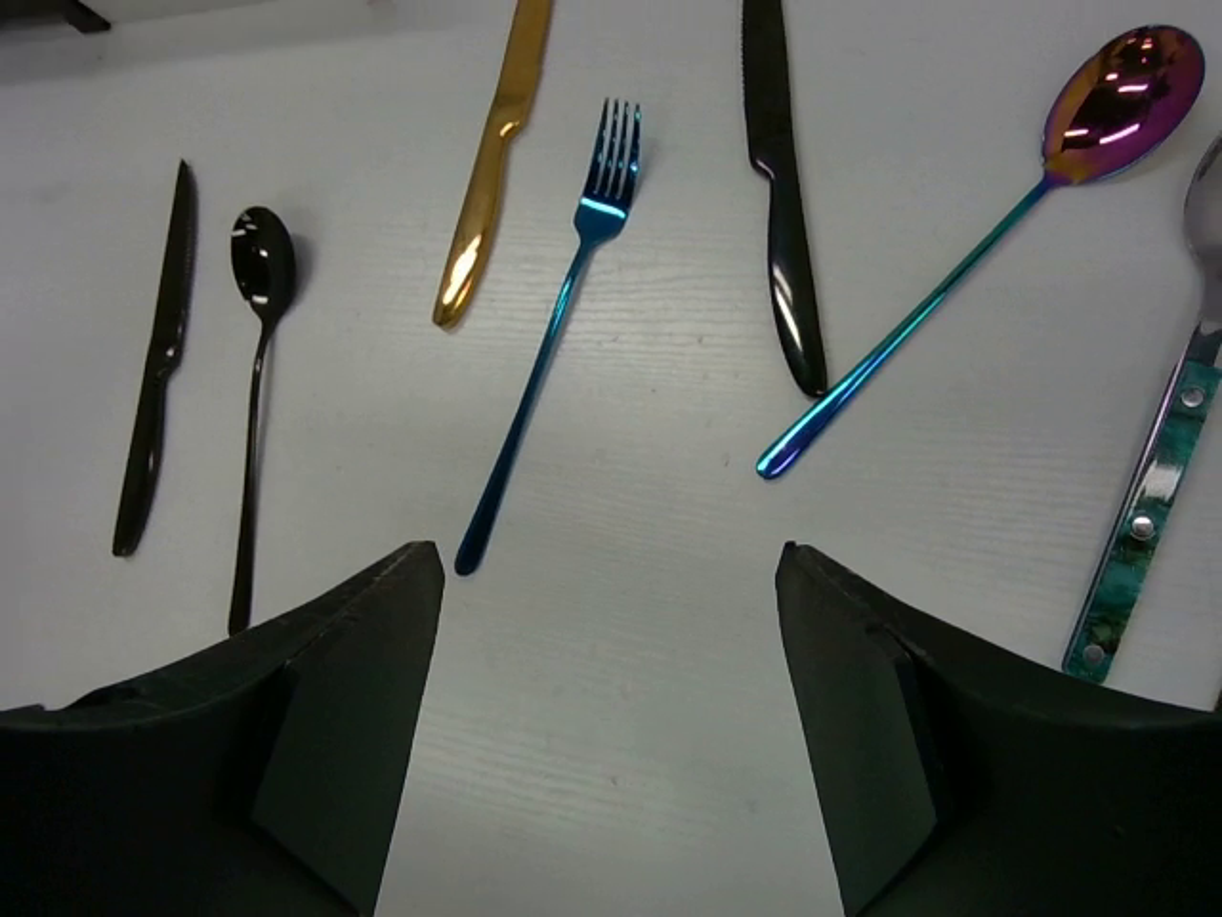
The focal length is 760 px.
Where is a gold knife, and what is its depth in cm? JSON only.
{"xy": [527, 37], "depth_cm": 35.4}
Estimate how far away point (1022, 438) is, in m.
0.270
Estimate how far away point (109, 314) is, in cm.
41.3
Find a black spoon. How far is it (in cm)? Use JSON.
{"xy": [260, 247], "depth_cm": 36.1}
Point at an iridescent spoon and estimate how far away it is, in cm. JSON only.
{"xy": [1135, 90], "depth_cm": 25.3}
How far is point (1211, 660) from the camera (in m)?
0.244
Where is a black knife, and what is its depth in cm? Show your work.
Location: (163, 358)
Edge pixels: (128, 555), (194, 182)
Span in the image = sqrt((194 - 128)^2 + (555 - 182)^2) = 379 px
True span: about 20.2 cm
Distance from the camera = focal length * true span / span in the image = 760 * 20.2 / 379 = 40.5 cm
